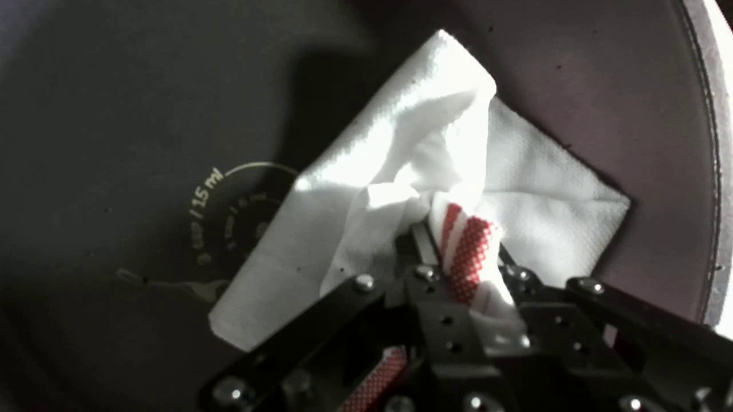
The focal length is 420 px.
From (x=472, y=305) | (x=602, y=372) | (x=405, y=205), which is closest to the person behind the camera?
(x=602, y=372)

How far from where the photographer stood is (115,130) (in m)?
0.17

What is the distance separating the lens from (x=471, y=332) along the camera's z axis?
0.309 feet

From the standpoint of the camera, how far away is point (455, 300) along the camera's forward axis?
0.370 ft

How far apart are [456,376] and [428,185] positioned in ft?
0.29

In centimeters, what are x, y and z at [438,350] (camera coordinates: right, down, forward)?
(1.5, 3.0, 8.8)

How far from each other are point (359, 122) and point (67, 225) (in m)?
0.13

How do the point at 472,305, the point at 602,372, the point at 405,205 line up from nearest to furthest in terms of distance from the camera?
the point at 602,372 < the point at 472,305 < the point at 405,205

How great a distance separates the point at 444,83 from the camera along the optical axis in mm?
154

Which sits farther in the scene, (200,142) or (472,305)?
(200,142)

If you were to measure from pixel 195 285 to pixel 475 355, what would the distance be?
13.4 cm

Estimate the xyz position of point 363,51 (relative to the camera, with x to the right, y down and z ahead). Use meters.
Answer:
(-0.001, -0.062, 0.168)

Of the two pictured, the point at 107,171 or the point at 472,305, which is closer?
the point at 472,305

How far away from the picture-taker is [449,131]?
0.498ft

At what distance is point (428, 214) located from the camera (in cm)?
15.5

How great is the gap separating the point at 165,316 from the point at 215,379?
112 mm

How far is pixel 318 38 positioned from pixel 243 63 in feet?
0.10

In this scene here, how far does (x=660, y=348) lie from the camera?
10.2 cm

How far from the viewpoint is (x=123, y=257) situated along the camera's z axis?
17.7cm

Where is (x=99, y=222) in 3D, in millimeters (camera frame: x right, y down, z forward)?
(-111, 6, 174)

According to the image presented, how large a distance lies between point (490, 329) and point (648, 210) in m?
0.11

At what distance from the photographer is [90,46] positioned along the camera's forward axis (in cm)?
16.4

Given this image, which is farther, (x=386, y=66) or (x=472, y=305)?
(x=386, y=66)
